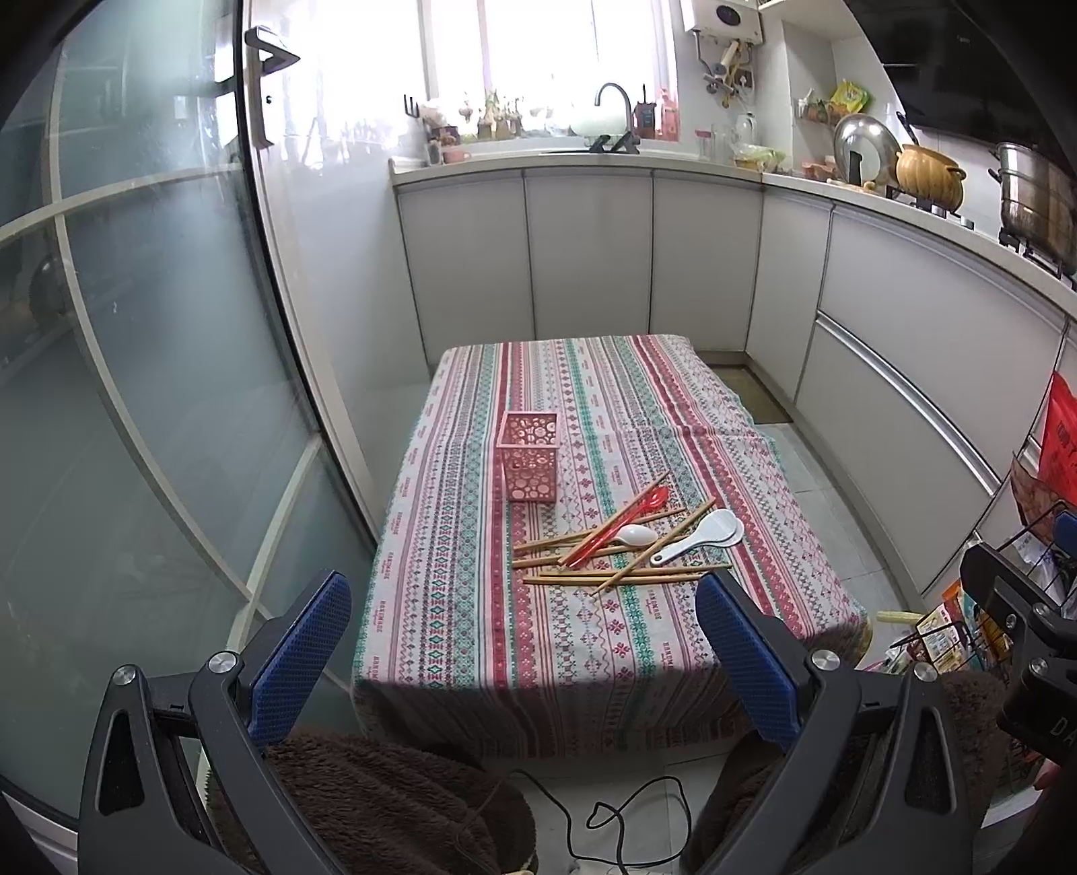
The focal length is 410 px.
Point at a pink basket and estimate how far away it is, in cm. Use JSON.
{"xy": [532, 472], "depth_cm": 53.3}
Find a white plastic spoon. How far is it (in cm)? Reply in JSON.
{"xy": [719, 530], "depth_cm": 49.6}
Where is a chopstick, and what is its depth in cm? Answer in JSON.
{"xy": [659, 478], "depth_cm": 58.6}
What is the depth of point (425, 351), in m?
1.439
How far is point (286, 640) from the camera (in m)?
0.077
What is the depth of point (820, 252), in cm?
83.2
